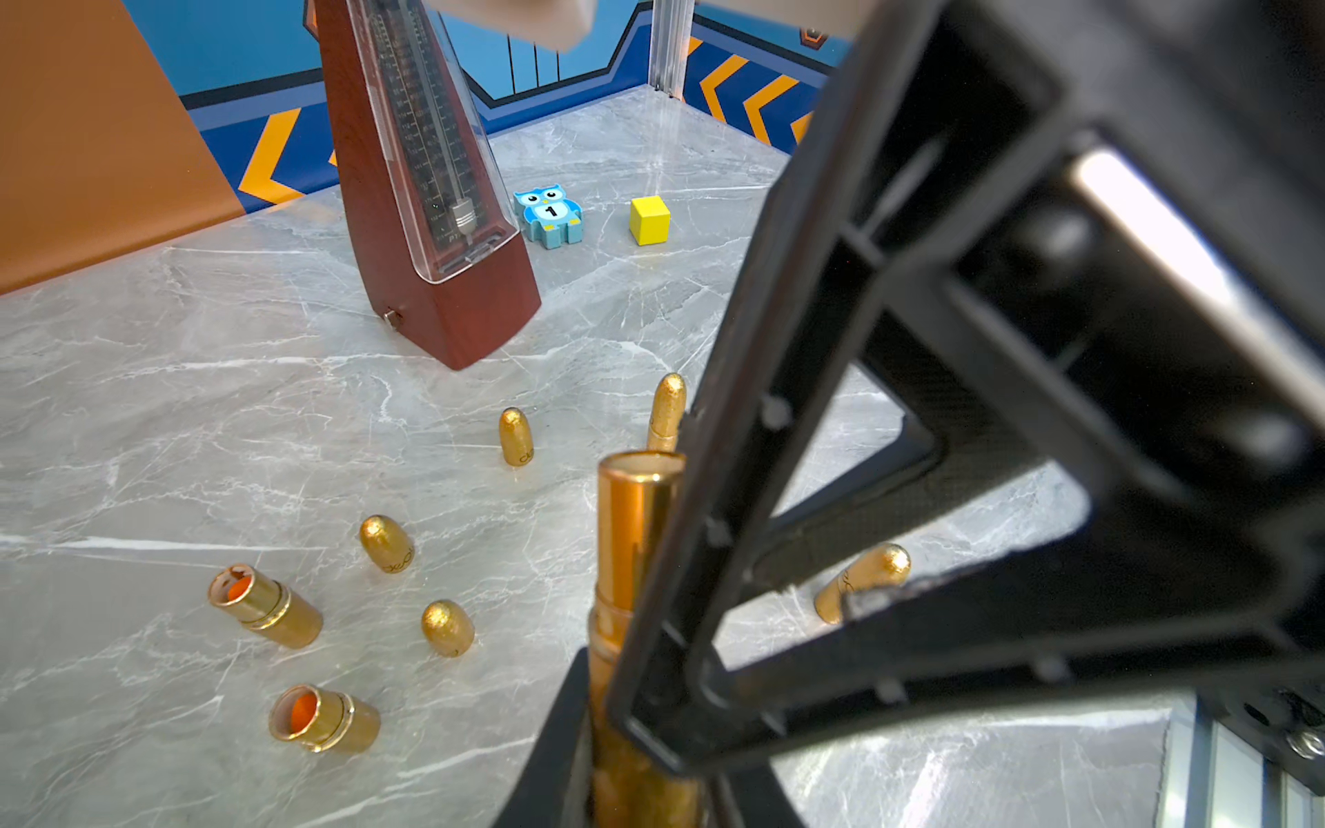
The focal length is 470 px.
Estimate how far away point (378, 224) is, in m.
0.288
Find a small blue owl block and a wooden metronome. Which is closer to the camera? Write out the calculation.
Small blue owl block: pixel (549, 214), depth: about 43.0 cm
Wooden metronome: pixel (435, 237), depth: about 28.5 cm
Compare the depths: 28.5 < 43.0
Closer: wooden metronome
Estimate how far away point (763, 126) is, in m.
0.681
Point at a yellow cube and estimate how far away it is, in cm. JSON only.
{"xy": [651, 217], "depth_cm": 42.8}
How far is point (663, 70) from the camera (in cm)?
71.2
